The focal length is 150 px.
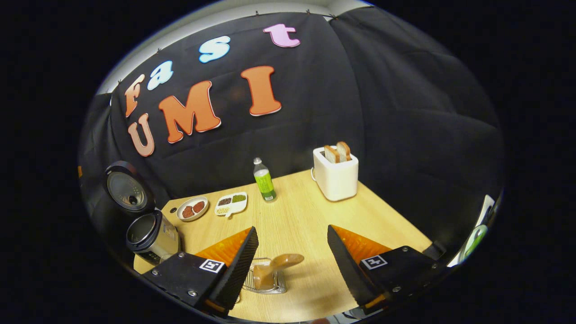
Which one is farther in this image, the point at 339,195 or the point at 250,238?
the point at 339,195

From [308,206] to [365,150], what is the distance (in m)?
0.60

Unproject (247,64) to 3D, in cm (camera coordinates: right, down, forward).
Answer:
(-21.8, -59.3, 54.5)

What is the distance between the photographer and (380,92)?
0.55 meters

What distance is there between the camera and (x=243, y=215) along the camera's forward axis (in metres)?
0.52

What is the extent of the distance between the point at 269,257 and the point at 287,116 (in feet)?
2.29

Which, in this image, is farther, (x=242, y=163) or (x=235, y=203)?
(x=242, y=163)

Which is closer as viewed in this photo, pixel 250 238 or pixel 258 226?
pixel 250 238

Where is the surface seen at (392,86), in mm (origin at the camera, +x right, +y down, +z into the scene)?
(518, -448, 470)

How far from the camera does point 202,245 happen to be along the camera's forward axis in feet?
1.20

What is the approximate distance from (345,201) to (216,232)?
1.628 feet

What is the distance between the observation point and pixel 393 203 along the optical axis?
2.261 feet

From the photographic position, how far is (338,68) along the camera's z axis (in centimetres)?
61.7

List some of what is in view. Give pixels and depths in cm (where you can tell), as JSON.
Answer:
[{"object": "wooden table", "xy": [310, 216], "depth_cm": 44.8}, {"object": "toaster", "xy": [336, 177], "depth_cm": 43.4}, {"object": "wooden spoon", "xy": [274, 265]}, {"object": "green-labelled bottle", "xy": [264, 181], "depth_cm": 54.4}, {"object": "wire chopstick holder", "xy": [265, 281]}]

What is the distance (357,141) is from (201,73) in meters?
1.04

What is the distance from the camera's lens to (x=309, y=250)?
315 mm

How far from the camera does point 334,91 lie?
680mm

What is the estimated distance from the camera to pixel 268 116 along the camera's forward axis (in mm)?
691
